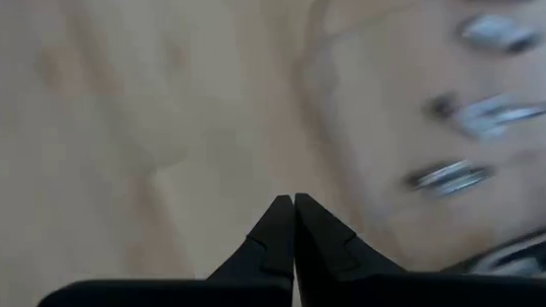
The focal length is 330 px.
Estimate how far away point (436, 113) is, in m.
0.255
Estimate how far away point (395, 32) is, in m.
0.249
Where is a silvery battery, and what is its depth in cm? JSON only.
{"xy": [490, 31], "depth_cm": 25.3}
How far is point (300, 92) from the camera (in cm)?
24.9
